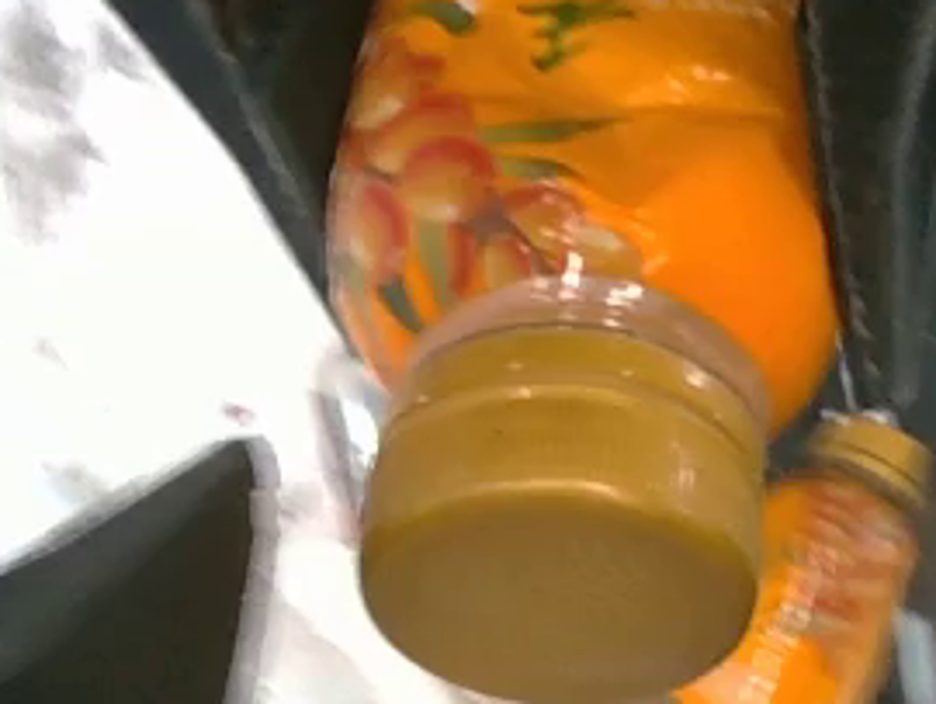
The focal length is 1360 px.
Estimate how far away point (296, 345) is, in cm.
43.4
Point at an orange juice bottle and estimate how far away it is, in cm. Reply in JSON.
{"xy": [577, 237], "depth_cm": 14.0}
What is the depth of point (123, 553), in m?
0.109
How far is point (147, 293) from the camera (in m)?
0.431
